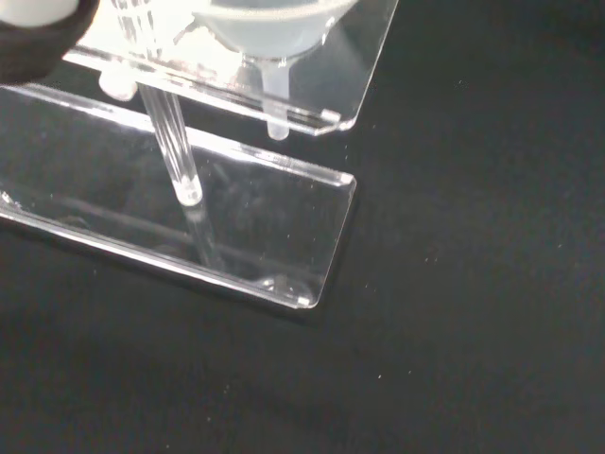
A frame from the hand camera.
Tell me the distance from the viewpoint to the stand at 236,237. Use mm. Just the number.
364
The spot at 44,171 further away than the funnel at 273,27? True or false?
True
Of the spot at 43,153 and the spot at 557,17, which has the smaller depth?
spot at 43,153
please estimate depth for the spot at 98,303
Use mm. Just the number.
345
